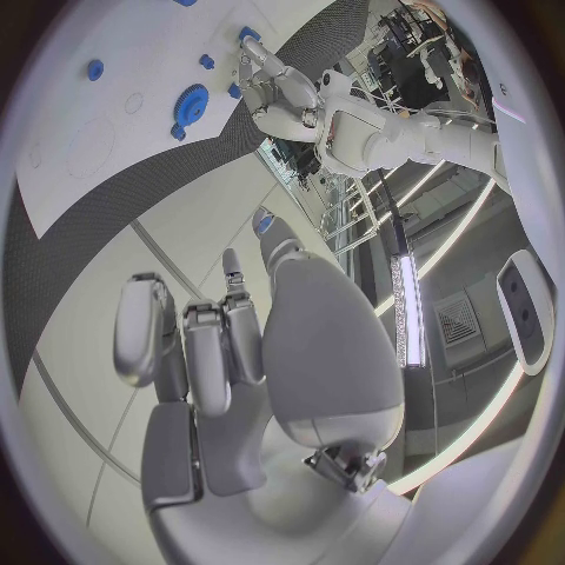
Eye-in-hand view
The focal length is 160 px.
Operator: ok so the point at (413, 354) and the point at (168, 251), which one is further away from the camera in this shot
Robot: The point at (168, 251).
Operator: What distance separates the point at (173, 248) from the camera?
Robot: 35.3 inches.
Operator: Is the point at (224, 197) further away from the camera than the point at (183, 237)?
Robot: Yes.
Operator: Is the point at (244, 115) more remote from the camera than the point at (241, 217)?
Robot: No.
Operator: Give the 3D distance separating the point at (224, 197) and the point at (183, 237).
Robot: 16.0 inches.
